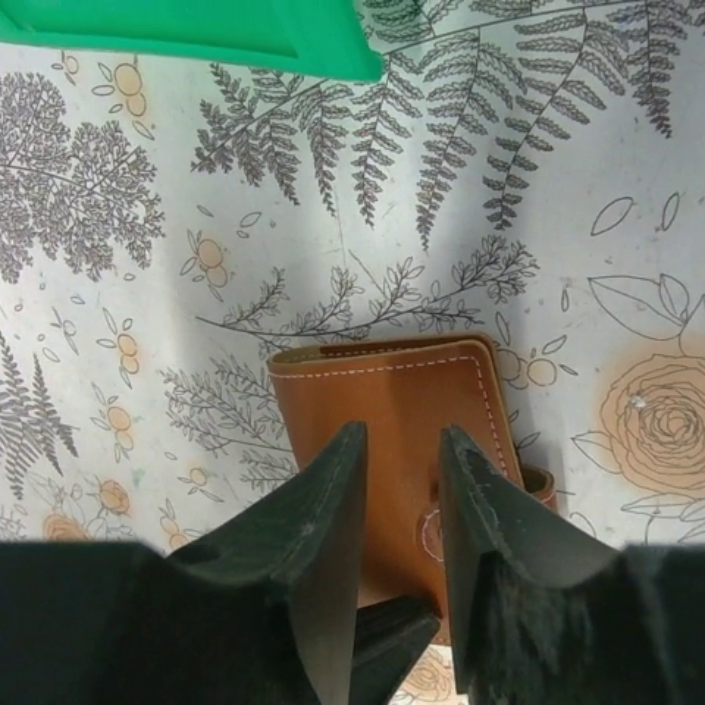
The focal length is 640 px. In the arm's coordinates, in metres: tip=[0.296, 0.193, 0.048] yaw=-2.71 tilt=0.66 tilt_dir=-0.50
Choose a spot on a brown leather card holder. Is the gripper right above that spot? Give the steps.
Brown leather card holder: at (414, 385)
Spot straight below the gripper: (444, 396)
Offset right in the picture ≈ -0.008 m
Offset up in the picture ≈ 0.002 m
Picture right, in the arm's axes = (cos(yaw), sin(yaw)) = (cos(-2.71), sin(-2.71)) = (-0.908, -0.418)
Picture up, in the arm's axes = (-sin(yaw), cos(yaw)) = (0.418, -0.908)
Move = offset right × picture right + offset up × picture up = -0.008 × (-0.908, -0.418) + 0.002 × (0.418, -0.908) = (0.008, 0.002) m
Target = tip + move = (0.296, 0.193) + (0.008, 0.002) = (0.304, 0.195) m
Distance to move = √(0.008² + 0.002²) = 0.008 m
Lined up (within 0.02 m)? 0.008 < 0.02, so yes
